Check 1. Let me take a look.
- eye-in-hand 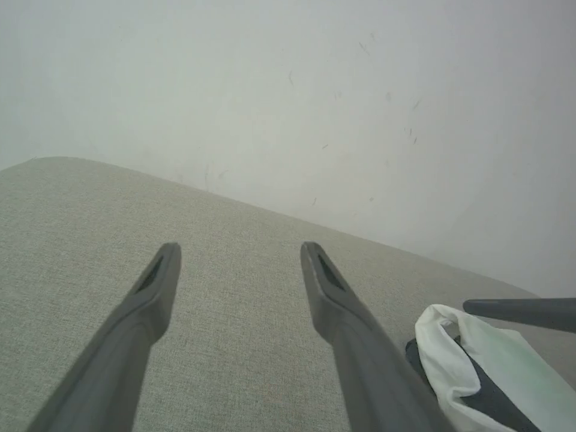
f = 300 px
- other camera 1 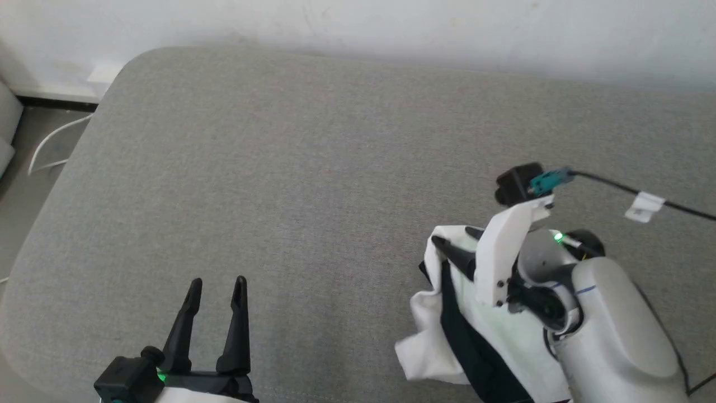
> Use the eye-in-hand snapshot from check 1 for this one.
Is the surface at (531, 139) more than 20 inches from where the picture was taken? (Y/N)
Y.
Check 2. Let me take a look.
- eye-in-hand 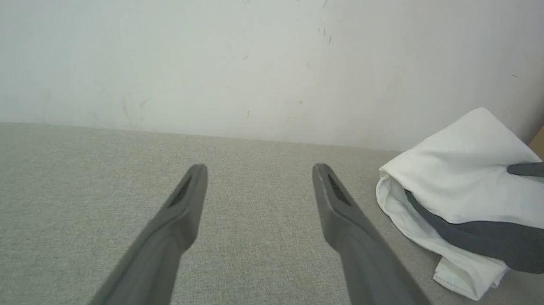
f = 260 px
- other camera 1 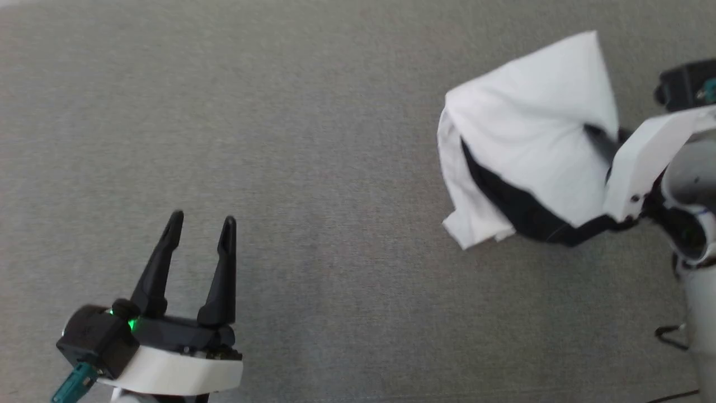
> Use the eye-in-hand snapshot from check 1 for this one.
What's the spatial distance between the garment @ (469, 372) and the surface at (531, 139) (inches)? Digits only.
25.0
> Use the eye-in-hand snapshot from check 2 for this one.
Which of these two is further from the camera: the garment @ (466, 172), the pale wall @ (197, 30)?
pale wall
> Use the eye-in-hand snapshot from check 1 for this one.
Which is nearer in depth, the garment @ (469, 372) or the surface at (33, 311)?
surface at (33, 311)
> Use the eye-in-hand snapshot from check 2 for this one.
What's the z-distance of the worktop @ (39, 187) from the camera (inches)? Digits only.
10.3
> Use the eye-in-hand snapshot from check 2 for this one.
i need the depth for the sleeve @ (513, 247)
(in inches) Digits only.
10.0
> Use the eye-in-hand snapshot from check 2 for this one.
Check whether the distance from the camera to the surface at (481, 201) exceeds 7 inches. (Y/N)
Y.
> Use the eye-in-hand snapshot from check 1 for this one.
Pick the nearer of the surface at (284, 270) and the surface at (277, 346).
surface at (277, 346)
